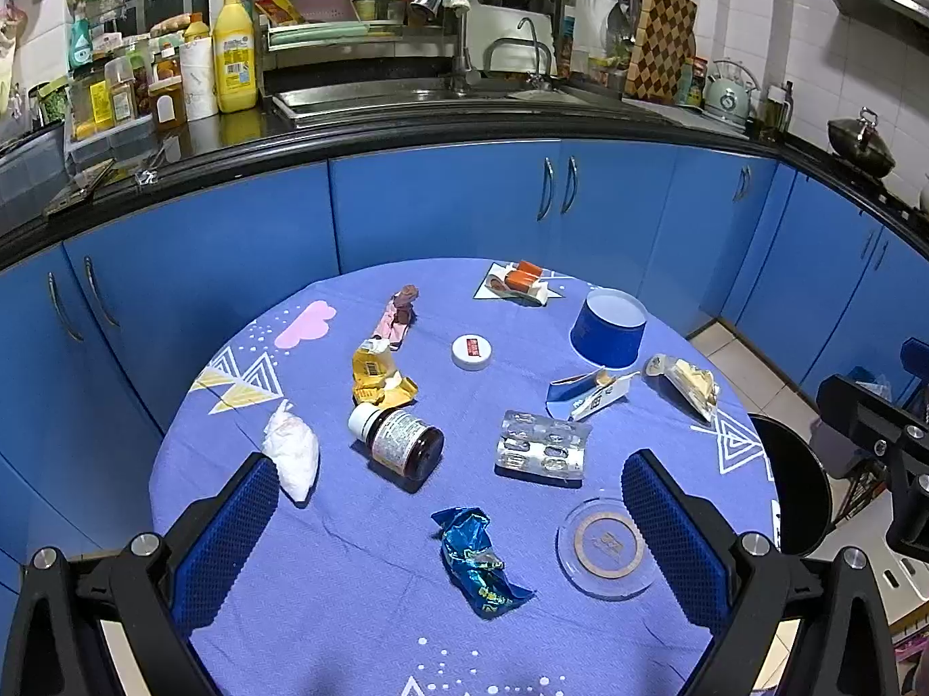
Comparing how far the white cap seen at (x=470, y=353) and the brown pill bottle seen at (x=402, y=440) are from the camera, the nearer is the brown pill bottle.
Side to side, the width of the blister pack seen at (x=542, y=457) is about 2 inches.
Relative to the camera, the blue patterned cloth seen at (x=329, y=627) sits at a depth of 9 inches.
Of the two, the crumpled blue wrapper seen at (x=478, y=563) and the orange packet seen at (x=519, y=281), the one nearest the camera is the crumpled blue wrapper.
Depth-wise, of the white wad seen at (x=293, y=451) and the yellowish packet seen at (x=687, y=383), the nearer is the white wad.
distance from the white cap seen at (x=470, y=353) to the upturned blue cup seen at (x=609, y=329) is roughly 6 inches
